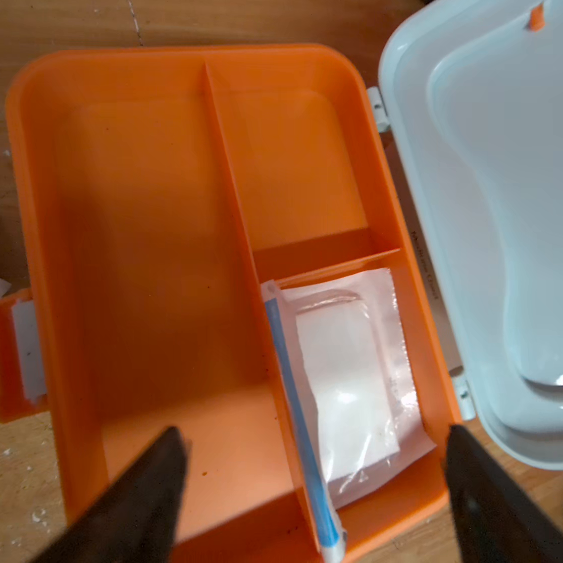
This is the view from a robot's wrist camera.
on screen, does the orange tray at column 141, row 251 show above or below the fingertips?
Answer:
Above.
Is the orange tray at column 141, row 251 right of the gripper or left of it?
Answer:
Left.
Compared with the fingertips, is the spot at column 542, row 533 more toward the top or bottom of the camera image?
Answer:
Bottom.
